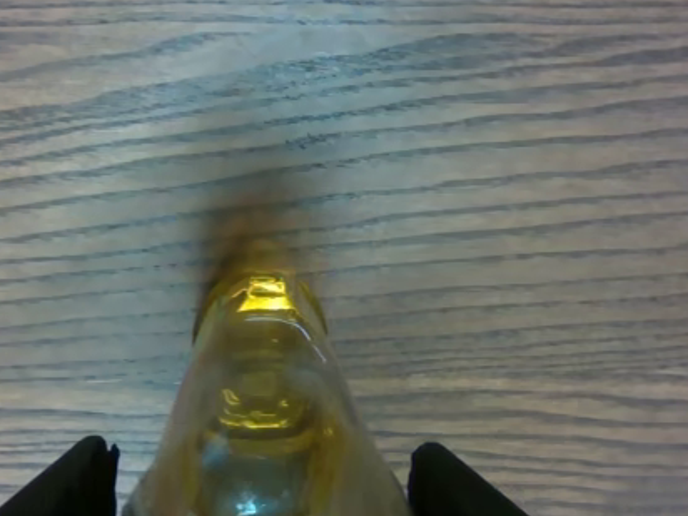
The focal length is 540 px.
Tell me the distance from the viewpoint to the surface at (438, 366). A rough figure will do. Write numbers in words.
Two hundred three millimetres.
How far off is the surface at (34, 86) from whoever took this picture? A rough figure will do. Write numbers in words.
One hundred sixty-six millimetres.
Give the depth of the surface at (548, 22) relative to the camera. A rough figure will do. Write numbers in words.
One hundred ninety millimetres.
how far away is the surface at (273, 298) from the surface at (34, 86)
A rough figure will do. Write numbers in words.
One hundred five millimetres.
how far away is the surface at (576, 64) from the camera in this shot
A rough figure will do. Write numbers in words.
One hundred ninety-four millimetres.
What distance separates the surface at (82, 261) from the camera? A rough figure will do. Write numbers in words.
One hundred seventy-seven millimetres.
